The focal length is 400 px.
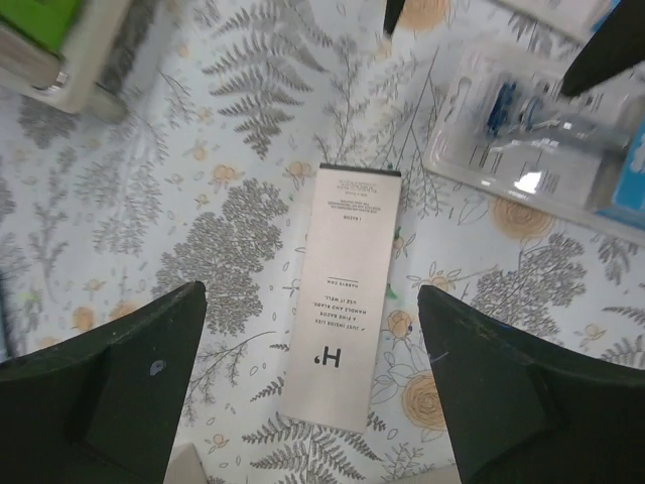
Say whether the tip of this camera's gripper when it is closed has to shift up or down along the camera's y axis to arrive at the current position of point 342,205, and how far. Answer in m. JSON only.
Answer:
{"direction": "up", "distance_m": 0.044}

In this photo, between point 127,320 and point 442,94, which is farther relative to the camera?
point 442,94

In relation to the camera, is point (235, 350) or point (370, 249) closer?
point (370, 249)

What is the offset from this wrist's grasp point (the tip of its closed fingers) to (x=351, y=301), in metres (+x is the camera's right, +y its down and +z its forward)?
(0.025, 0.018, 0.104)

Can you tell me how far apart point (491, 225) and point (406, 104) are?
0.349 feet

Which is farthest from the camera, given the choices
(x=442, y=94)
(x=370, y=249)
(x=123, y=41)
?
(x=123, y=41)

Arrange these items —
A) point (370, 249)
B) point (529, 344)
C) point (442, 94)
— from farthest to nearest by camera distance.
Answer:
point (442, 94), point (370, 249), point (529, 344)

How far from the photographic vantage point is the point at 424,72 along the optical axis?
28.8cm

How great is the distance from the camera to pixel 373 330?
0.823 ft

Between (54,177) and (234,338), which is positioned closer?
(234,338)

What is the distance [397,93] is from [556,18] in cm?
11.9

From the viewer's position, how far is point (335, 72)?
0.30 m

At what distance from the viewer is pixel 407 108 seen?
0.947 feet

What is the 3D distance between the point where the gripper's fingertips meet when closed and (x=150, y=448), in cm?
7.2

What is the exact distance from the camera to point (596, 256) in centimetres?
26.3

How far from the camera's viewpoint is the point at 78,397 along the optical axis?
0.231 ft

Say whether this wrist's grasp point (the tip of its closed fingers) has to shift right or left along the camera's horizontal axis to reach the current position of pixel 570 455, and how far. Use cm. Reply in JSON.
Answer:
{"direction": "right", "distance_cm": 4.3}

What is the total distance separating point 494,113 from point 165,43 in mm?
263

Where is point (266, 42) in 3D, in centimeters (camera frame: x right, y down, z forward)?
(-3.8, -16.0, 30.9)

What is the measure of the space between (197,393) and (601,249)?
30.5 cm

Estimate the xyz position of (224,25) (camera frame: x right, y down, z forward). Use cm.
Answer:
(-7.3, -17.7, 31.6)

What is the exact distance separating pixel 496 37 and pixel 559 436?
29.7 cm

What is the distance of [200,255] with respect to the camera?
0.31 m

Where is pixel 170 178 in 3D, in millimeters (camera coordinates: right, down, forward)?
(-115, -53, 315)

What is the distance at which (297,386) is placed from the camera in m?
0.26

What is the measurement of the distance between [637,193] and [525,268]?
7.8cm

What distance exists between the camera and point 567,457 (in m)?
0.07
